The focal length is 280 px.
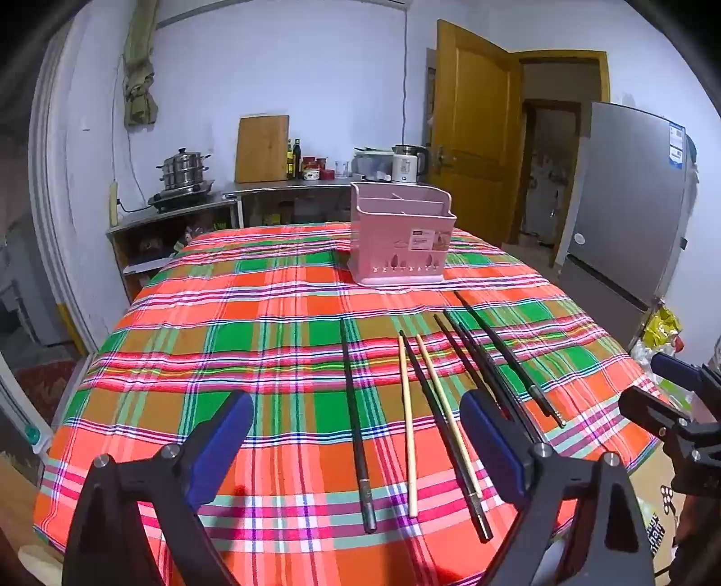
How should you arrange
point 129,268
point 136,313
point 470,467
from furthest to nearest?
point 129,268
point 136,313
point 470,467

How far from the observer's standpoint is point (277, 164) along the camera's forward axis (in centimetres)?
147.4

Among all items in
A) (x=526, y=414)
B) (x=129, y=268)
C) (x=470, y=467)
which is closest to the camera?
(x=470, y=467)

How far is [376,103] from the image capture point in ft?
4.895

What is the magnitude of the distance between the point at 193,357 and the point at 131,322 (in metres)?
0.152

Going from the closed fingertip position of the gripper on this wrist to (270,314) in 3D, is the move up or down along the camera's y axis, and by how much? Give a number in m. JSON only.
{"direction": "up", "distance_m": 0.035}

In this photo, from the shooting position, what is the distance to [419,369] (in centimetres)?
26.6

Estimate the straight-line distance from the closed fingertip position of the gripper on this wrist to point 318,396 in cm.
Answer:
11.7

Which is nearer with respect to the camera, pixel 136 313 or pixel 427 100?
pixel 136 313

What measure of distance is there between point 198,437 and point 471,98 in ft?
6.858

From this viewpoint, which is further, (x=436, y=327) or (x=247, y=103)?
(x=247, y=103)

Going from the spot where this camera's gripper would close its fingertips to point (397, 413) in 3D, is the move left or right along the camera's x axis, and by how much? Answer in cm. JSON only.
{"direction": "right", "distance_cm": 3.4}

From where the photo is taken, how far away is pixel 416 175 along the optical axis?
1.429 m

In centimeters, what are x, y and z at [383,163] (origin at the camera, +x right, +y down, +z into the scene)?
(16.3, -94.0, 153.4)

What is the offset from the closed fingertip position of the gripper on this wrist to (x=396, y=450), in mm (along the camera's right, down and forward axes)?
(30, 69, 64)

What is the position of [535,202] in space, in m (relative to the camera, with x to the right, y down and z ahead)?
(2.489, -1.587, 3.063)

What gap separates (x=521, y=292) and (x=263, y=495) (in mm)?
458

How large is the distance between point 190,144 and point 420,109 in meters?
1.610

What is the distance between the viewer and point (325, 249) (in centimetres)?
49.7

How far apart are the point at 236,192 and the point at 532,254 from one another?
131.02 inches

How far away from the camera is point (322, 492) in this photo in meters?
0.161

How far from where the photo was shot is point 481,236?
77.01 inches

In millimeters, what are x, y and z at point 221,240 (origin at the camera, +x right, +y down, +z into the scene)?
(-319, -177, 577)

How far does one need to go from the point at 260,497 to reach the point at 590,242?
4.501 feet

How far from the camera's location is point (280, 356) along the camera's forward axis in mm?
278

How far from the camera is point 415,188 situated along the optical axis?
0.429 meters

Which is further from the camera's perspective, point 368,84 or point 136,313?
point 368,84
